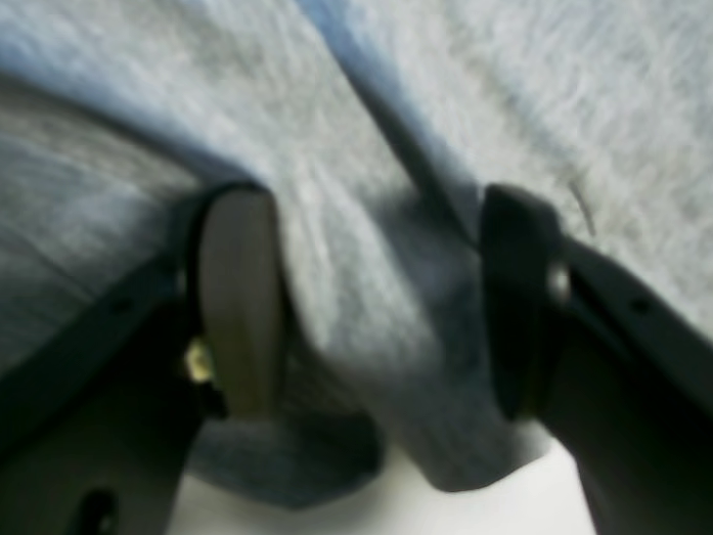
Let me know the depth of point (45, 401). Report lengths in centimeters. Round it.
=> It's 6 cm away.
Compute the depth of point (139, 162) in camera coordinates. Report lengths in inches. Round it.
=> About 4 in from the camera.
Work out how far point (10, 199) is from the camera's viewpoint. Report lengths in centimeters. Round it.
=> About 9 cm from the camera.
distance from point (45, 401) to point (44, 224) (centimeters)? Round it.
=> Estimated: 4 cm.
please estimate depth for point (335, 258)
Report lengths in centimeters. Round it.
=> Point (335, 258) sits about 10 cm away.
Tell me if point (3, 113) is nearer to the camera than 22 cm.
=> yes
